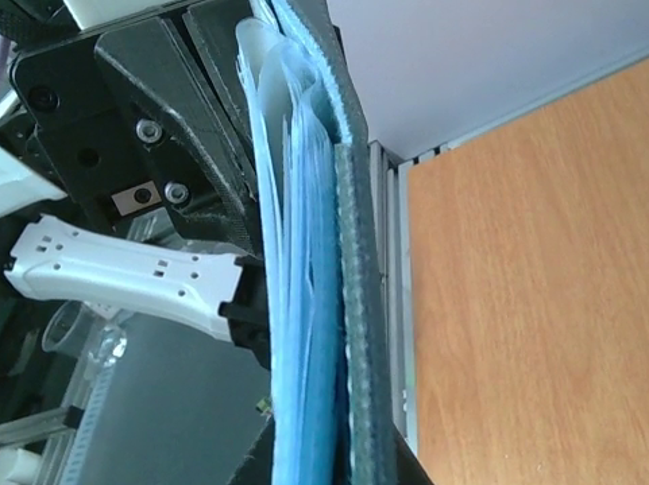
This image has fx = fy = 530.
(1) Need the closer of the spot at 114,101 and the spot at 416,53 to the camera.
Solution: the spot at 114,101
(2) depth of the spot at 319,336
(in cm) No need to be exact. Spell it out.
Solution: seven centimetres
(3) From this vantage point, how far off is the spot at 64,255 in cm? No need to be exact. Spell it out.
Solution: forty-four centimetres
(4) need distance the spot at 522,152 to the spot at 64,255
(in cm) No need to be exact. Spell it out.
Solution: forty-five centimetres
